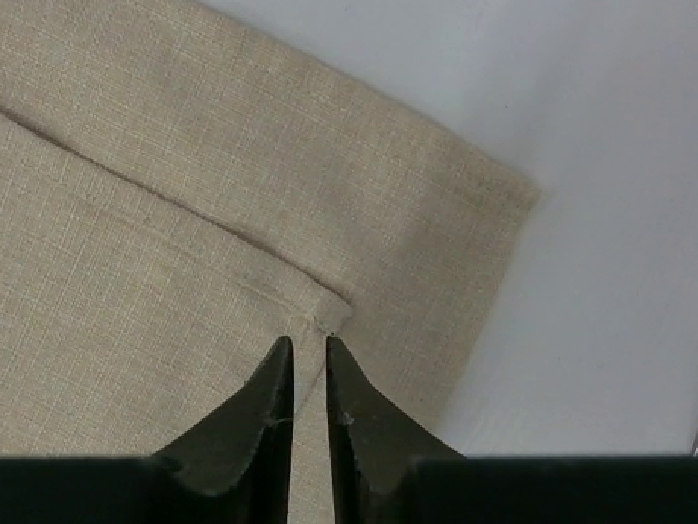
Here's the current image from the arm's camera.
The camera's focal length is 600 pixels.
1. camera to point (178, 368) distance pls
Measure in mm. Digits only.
174
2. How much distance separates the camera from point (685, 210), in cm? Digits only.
17.7
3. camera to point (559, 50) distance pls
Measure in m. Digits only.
0.168
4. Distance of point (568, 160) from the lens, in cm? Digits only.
17.3
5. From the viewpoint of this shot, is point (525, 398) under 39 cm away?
yes
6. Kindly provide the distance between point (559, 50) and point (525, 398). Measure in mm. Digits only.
102
